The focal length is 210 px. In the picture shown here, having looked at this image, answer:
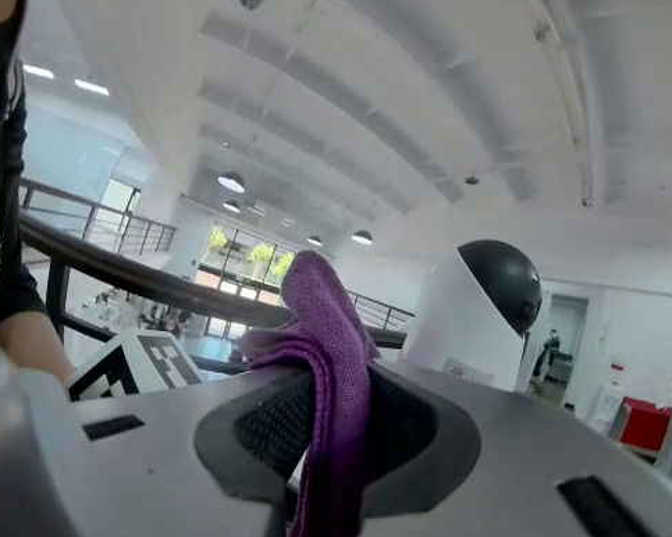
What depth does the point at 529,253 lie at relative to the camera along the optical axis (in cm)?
303.6

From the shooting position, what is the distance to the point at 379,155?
13.150ft

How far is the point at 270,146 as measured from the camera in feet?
14.909

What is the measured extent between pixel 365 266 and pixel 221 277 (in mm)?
5220

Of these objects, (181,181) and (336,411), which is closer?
(336,411)

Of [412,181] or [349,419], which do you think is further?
[412,181]

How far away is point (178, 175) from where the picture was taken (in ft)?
16.258

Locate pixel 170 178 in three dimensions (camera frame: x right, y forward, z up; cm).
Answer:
(-469.0, 478.8, 247.1)

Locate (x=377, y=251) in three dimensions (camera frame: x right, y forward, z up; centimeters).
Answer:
(133.6, 663.2, 55.5)

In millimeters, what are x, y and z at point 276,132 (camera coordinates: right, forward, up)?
(-1292, 3910, 2868)

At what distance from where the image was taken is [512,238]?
11.015 ft

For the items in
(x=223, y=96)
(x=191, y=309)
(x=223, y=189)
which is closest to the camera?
(x=191, y=309)

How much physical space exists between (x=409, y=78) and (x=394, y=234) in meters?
4.393

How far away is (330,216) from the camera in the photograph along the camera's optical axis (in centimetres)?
713.8

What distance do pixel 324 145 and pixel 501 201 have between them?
4.038m

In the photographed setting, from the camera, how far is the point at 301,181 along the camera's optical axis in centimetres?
563.5

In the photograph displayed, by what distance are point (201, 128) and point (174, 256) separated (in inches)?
170.93

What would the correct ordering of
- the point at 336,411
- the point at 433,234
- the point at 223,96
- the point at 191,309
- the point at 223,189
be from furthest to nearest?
the point at 223,189
the point at 433,234
the point at 223,96
the point at 191,309
the point at 336,411

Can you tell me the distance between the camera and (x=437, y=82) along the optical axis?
1817 mm

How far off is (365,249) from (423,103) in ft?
16.484

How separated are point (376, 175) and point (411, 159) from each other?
126.4cm

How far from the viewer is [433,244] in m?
4.986
